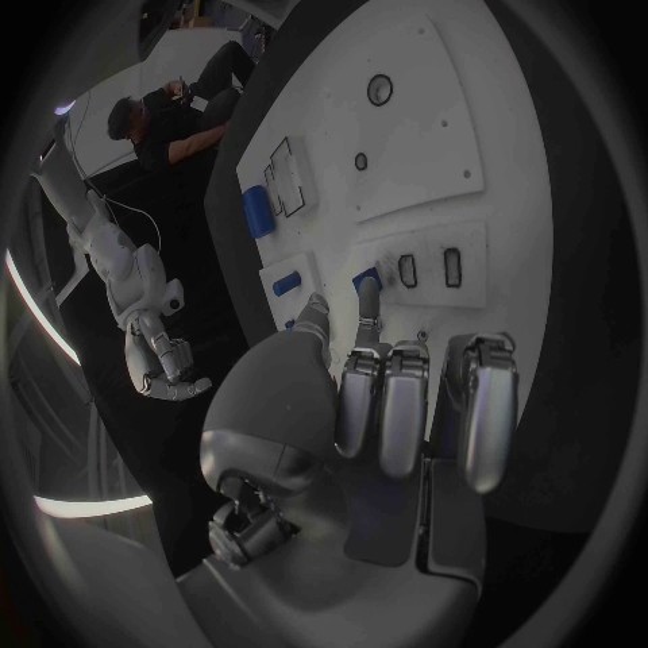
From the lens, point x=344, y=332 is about 25 cm away.
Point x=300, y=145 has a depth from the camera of 17 cm.
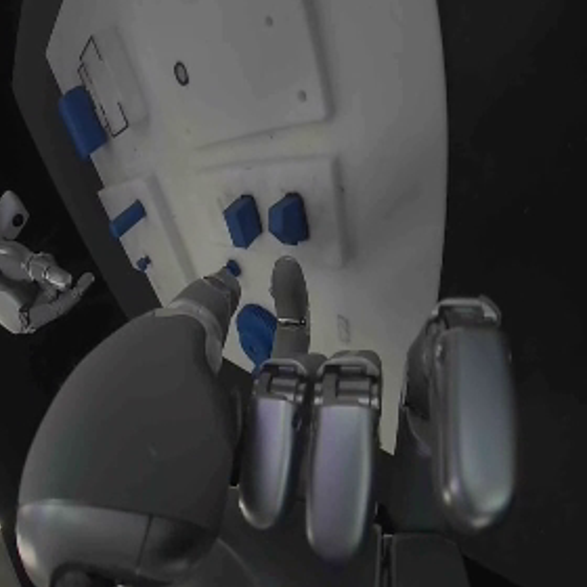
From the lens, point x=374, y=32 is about 10 cm away.
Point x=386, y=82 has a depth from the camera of 11 cm.
